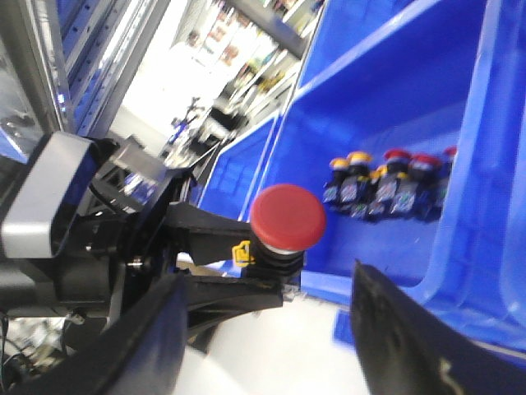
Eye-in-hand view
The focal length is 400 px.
Which direction, left or right, would you tug the ribbed blue crate @ <348, 22> to get it nearer the middle of the image?
(a) left (b) right
-> a
To slide the ribbed blue crate @ <348, 22> away from the centre of the photo, which side of it should I push, right or left?
(a) right (b) left
-> b
